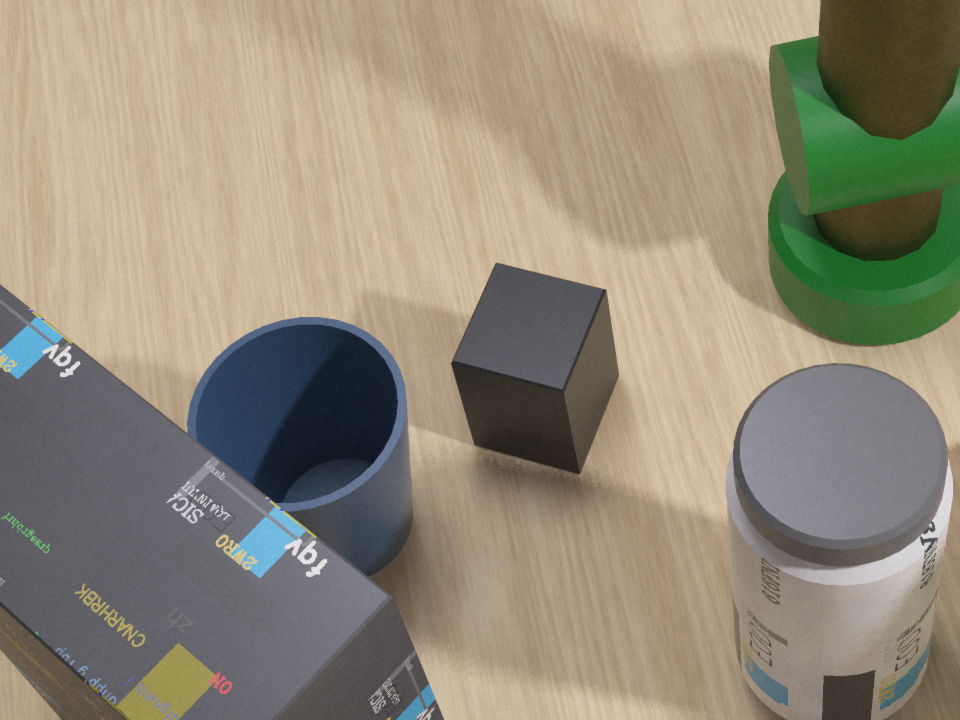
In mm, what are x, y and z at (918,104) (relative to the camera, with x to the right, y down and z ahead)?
(141, -82, 629)

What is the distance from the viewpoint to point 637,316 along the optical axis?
0.75 metres

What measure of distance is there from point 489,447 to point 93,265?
19.1cm

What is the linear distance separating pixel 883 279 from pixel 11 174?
371 millimetres

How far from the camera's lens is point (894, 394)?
0.56 metres

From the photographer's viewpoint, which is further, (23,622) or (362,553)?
(362,553)

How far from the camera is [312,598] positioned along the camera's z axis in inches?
18.82

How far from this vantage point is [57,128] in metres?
0.84

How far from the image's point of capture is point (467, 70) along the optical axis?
32.61 inches

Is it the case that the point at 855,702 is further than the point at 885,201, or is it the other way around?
the point at 885,201

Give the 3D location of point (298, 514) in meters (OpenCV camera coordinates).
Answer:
(-0.059, 0.051, 0.640)

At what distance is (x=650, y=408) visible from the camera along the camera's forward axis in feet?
2.40

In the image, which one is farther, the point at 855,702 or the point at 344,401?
the point at 344,401

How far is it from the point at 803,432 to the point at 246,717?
0.19m

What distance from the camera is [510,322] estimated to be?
686 mm

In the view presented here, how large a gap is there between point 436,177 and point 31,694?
261 mm

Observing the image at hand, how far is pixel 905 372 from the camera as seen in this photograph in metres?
0.72
